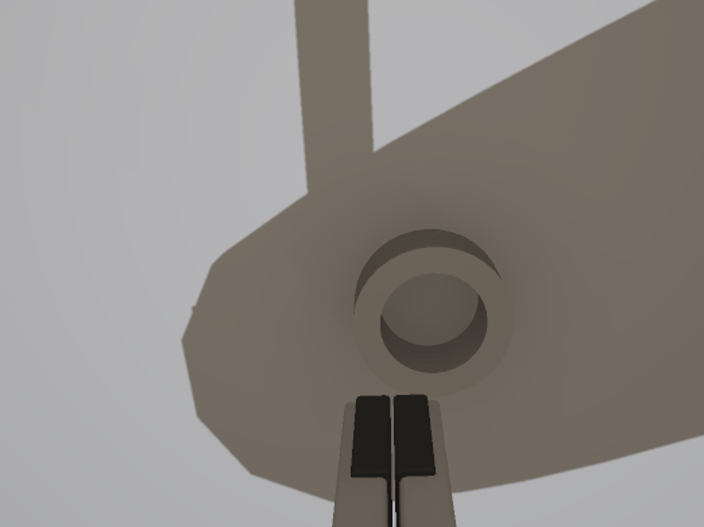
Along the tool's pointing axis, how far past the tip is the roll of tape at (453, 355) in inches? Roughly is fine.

Roughly 2 inches ahead of the tips.

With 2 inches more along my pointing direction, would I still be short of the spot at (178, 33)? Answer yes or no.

yes

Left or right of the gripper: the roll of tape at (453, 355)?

right

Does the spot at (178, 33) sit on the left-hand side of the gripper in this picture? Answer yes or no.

yes

